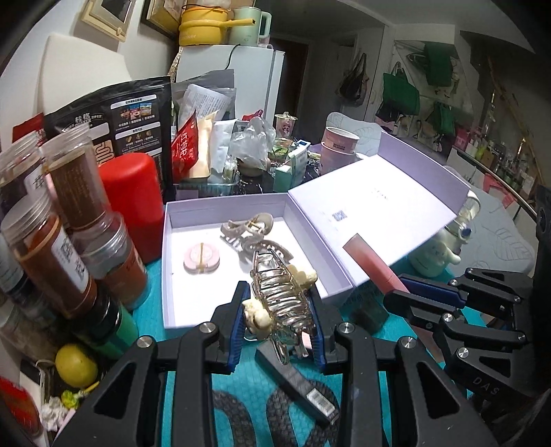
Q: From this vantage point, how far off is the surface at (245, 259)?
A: 0.325 m
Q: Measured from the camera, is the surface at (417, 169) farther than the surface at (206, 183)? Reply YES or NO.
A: NO
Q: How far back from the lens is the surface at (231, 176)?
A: 0.430 m
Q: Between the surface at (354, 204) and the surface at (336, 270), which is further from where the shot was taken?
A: the surface at (354, 204)
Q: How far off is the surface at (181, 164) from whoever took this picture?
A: 0.374 m
